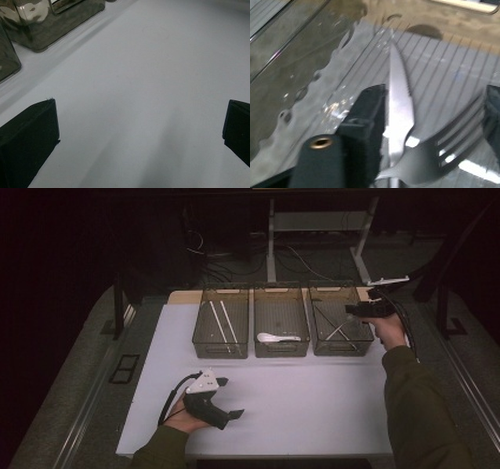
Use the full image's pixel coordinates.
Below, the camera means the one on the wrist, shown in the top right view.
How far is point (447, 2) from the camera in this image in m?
0.218

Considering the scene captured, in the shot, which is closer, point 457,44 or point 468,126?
point 468,126

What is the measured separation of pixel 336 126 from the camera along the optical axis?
8.23 inches

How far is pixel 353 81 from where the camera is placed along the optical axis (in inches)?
9.09

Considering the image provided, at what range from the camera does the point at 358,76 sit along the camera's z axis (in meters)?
0.232

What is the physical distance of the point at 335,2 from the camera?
0.191 metres

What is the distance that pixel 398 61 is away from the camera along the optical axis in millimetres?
229

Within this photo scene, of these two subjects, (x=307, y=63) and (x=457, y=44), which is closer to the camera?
(x=307, y=63)

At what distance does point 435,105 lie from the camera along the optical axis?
0.648 ft

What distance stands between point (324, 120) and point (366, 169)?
14.5cm

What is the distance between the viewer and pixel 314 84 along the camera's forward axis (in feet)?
0.675

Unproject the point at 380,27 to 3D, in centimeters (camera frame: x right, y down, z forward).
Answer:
(0.7, -7.4, 26.0)

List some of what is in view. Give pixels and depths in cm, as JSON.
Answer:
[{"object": "fork", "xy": [437, 158], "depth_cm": 17.5}, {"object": "knife", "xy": [399, 101], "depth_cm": 20.4}]

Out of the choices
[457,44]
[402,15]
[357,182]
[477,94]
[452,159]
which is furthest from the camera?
[402,15]

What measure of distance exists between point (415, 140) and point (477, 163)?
0.050 m

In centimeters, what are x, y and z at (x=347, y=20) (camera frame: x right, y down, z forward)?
(-2.4, -6.6, 21.0)

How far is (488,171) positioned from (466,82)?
0.259 feet
